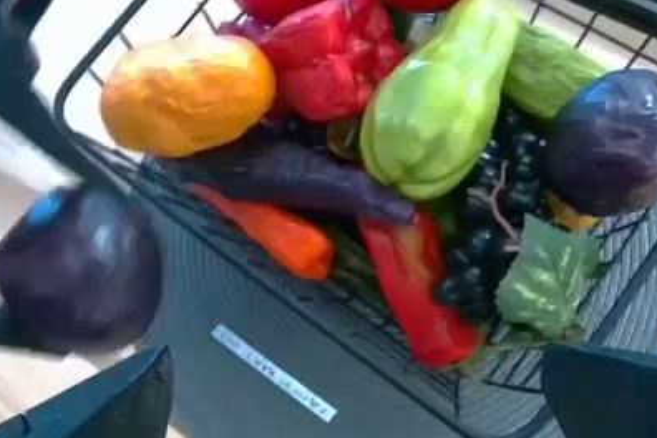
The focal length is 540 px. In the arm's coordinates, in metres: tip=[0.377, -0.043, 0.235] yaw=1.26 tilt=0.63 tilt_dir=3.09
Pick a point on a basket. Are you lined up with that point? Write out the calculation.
Basket: at (619, 12)
Where the gripper would land if lowered vertically: (395, 396)
Gap right in the image ≈ 0.167 m
Gap up in the image ≈ 0.265 m
Image right, in the arm's axes = (cos(yaw), sin(yaw)) = (cos(1.26), sin(1.26)) = (0.306, 0.952)
Image up, in the arm's axes = (-sin(yaw), cos(yaw)) = (-0.952, 0.306)
Move = gap right * image right + gap up * image up = 0.167 * (0.306, 0.952) + 0.265 * (-0.952, 0.306) = (-0.201, 0.240) m
Goal = tip + move = (0.377, -0.043) + (-0.201, 0.240) = (0.176, 0.197) m
Length of the move = sqrt((-0.201)^2 + 0.240^2) = 0.313 m
Lined up (within 0.02 m)? 0.313 >= 0.02, so no
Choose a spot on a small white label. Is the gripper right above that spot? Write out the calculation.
Small white label: at (284, 380)
Where the gripper would land if lowered vertically: (395, 396)
Gap right in the image ≈ -0.072 m
Gap up in the image ≈ 0.011 m
Image right, in the arm's axes = (cos(yaw), sin(yaw)) = (cos(1.26), sin(1.26)) = (0.306, 0.952)
Image up, in the arm's axes = (-sin(yaw), cos(yaw)) = (-0.952, 0.306)
Move = gap right * image right + gap up * image up = -0.072 * (0.306, 0.952) + 0.011 * (-0.952, 0.306) = (-0.033, -0.065) m
Goal = tip + move = (0.377, -0.043) + (-0.033, -0.065) = (0.344, -0.108) m
Length of the move = sqrt((-0.033)^2 + (-0.065)^2) = 0.073 m
Lined up (within 0.02 m)? 0.073 >= 0.02, so no
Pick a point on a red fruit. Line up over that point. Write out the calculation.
Red fruit: at (261, 4)
Where the gripper would land if lowered vertically: (395, 396)
Gap right in the image ≈ -0.061 m
Gap up in the image ≈ 0.205 m
Image right, in the arm's axes = (cos(yaw), sin(yaw)) = (cos(1.26), sin(1.26)) = (0.306, 0.952)
Image up, in the arm's axes = (-sin(yaw), cos(yaw)) = (-0.952, 0.306)
Move = gap right * image right + gap up * image up = -0.061 * (0.306, 0.952) + 0.205 * (-0.952, 0.306) = (-0.214, 0.005) m
Goal = tip + move = (0.377, -0.043) + (-0.214, 0.005) = (0.163, -0.038) m
Length of the move = sqrt((-0.214)^2 + 0.005^2) = 0.214 m
Lined up before moving (within 0.02 m)? 0.214 >= 0.02, so no
